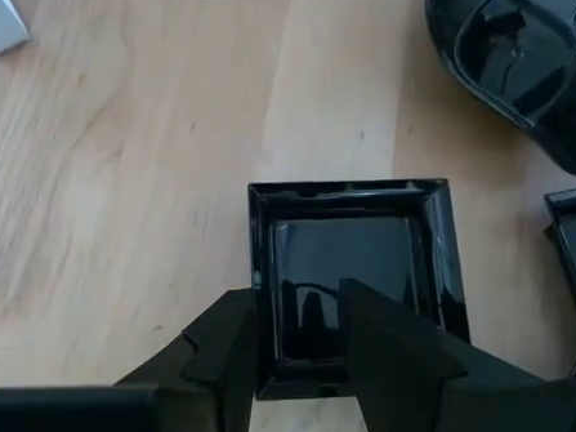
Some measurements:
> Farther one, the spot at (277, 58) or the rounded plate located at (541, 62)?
The spot at (277, 58)
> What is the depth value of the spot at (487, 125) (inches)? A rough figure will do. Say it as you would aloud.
Six inches
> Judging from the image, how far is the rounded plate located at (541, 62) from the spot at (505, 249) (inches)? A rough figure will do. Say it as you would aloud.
Two inches
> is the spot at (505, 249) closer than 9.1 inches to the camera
Yes
